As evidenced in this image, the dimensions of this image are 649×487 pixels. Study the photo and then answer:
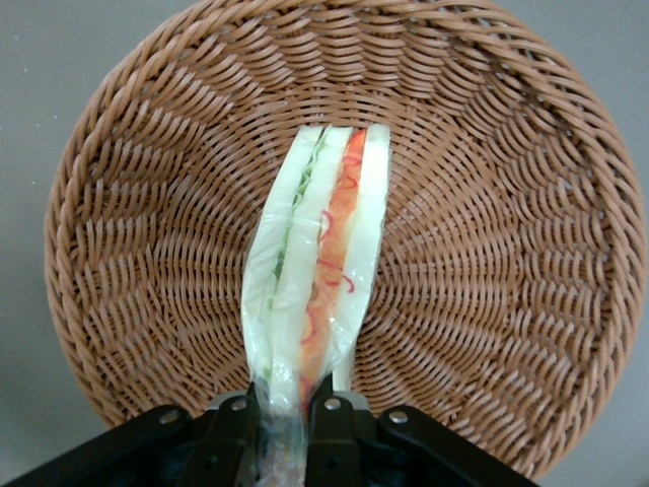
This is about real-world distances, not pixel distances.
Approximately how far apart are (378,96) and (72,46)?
0.587ft

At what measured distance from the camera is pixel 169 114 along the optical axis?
19.7cm

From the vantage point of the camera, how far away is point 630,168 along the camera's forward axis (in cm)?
17.0

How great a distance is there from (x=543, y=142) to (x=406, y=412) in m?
0.146

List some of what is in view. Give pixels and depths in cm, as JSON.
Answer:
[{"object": "basket", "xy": [152, 254], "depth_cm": 23.8}, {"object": "sandwich", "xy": [318, 275], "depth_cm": 14.8}]

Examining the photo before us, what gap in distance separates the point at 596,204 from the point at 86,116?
0.238 meters

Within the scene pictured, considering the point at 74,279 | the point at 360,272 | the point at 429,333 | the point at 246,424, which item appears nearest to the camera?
the point at 246,424

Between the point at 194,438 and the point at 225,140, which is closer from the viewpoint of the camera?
the point at 194,438

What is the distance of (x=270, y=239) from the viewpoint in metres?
0.153

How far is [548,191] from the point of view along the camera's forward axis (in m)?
0.197

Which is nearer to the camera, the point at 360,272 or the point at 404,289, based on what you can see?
the point at 360,272

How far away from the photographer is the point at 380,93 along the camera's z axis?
211 mm

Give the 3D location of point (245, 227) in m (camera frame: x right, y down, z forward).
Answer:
(-0.047, -0.012, 0.229)

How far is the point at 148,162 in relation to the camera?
0.211 meters

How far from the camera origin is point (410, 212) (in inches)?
8.79

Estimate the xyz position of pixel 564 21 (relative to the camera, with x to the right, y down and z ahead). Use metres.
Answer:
(0.128, -0.123, 0.211)

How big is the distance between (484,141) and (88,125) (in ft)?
0.651

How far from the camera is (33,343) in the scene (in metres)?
0.270
